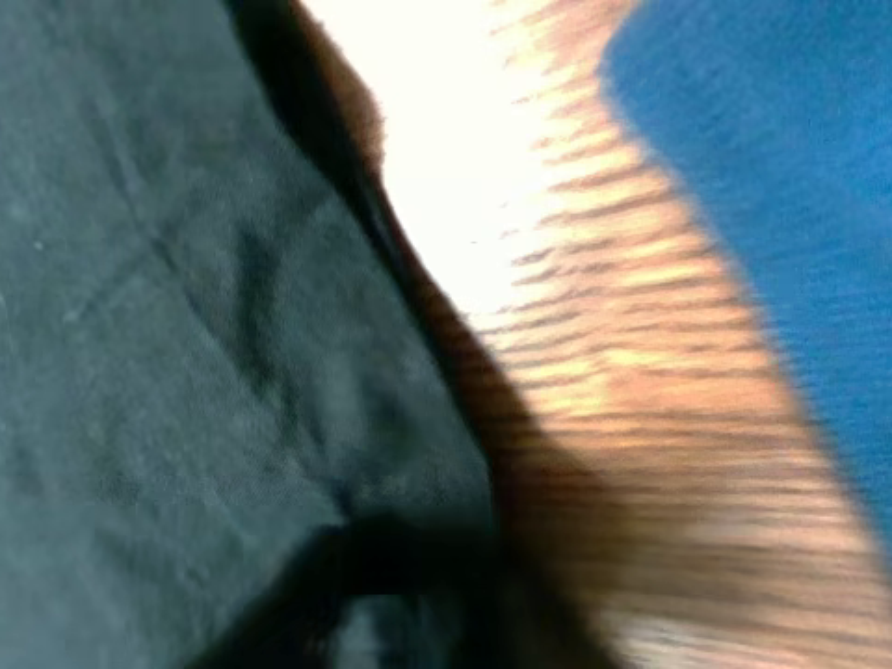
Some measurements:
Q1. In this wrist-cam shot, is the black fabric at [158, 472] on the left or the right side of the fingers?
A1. left

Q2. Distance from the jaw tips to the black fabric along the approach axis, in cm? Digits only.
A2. 1.6

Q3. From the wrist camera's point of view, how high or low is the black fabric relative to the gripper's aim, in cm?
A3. 0.3 up

